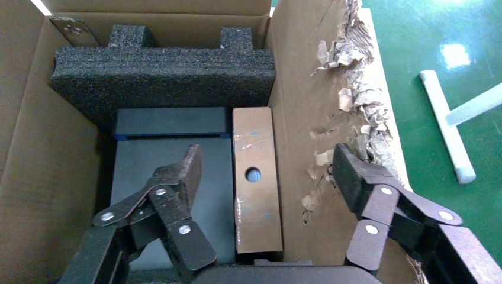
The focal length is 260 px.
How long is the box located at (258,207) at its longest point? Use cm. 18 centimeters.
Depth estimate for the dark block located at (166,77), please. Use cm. 31 centimeters.
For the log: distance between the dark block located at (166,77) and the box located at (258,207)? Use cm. 19 centimeters.
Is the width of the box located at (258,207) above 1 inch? Yes.
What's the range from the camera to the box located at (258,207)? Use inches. 12 inches.
